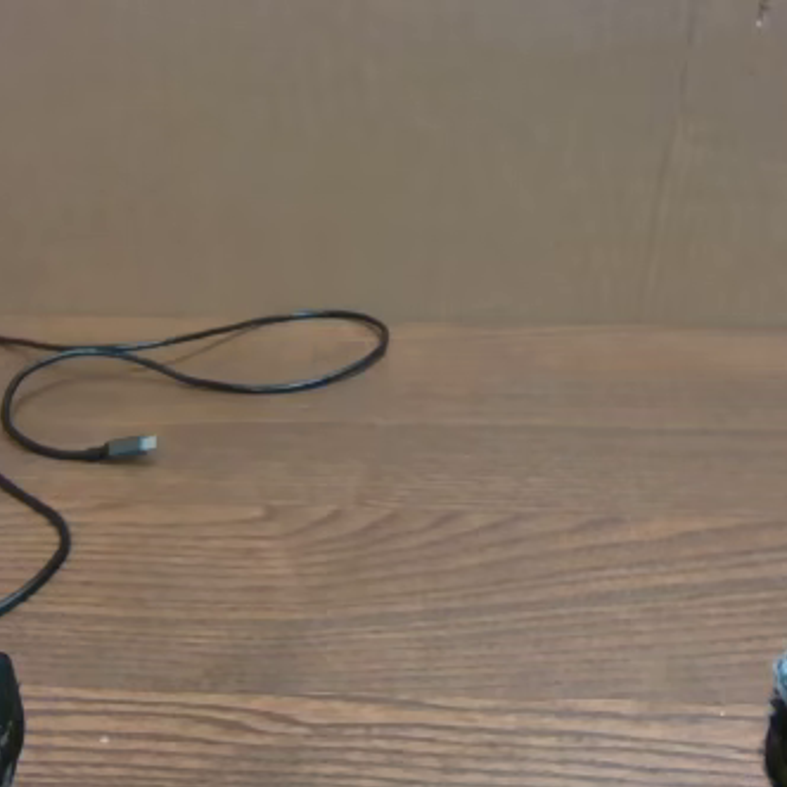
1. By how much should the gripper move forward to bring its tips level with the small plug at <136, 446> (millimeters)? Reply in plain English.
For the fingertips to be even with the small plug at <136, 446>, the arm must advance 313 millimeters.
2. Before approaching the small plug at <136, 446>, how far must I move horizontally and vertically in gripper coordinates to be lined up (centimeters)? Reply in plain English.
Aligning the claw with the small plug at <136, 446> in gripper coordinates takes 15.1 centimeters left and 12.7 centimeters down.
